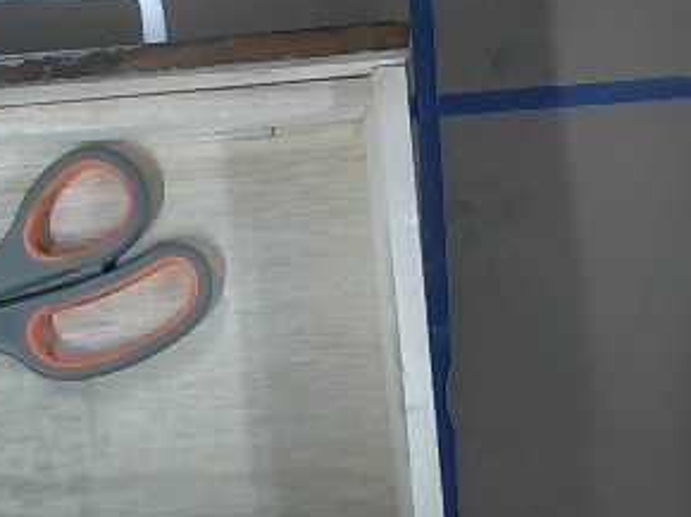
Q: depth from camera for the spot at pixel (611, 136)
Give it in centimeters.
A: 50.7 cm.
Q: depth from camera for the spot at pixel (141, 427)
Give it in centimeters.
A: 38.6 cm.
Q: depth from camera for the spot at pixel (542, 248)
Give it in centimeters.
A: 51.1 cm.
Q: depth from camera for the spot at pixel (439, 258)
Give it in centimeters.
A: 50.8 cm.
Q: depth from camera for the spot at pixel (318, 141)
Give it in centimeters.
A: 39.1 cm.
Q: depth from camera for the spot at pixel (184, 296)
Give it in centimeters.
A: 38.7 cm.
